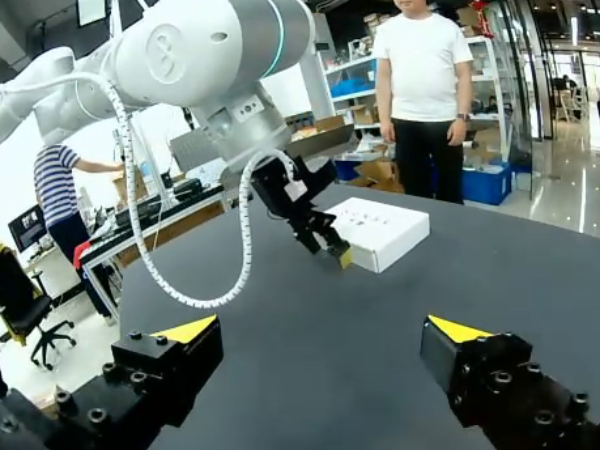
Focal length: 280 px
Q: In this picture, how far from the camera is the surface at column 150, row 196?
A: 1446 mm
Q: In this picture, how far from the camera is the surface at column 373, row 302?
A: 340 mm
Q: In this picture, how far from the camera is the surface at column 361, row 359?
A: 265 mm
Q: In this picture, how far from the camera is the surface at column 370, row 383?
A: 232 mm
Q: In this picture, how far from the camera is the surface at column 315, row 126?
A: 2498 mm
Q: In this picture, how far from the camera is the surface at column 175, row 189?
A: 1489 mm
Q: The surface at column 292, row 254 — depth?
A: 523 mm
